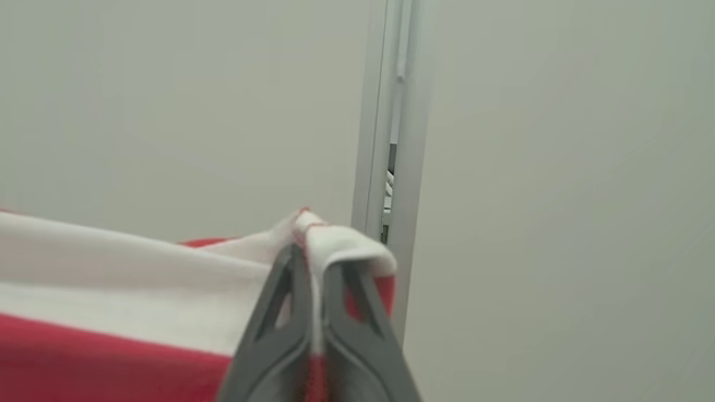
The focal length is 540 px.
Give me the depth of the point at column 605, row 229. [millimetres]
I'd estimate 586 mm.
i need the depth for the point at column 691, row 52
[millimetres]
It's 562 mm away.
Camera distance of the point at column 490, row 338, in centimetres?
About 61.5 cm from the camera.
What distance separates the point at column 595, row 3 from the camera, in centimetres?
About 58.3 cm from the camera.
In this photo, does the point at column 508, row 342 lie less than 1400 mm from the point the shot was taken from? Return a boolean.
true
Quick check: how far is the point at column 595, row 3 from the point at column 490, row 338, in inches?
Around 14.7 in, point to point.
